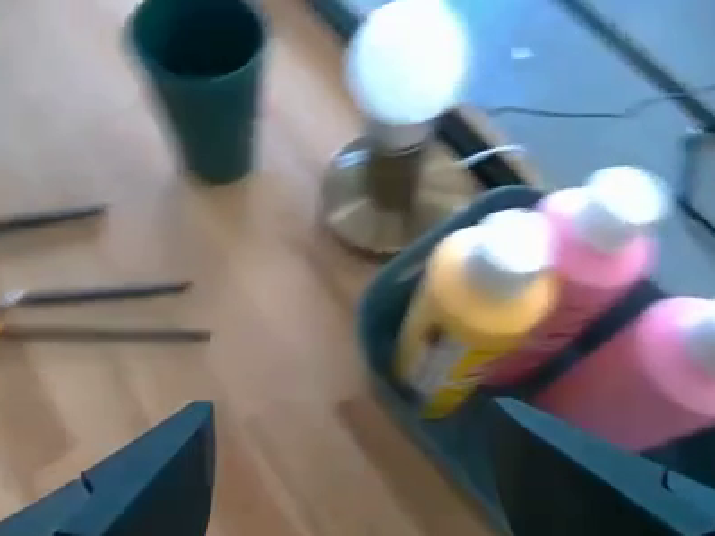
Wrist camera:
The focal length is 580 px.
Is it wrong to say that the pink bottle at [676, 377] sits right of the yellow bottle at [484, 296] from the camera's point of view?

no

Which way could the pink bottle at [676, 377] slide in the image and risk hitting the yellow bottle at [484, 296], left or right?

left

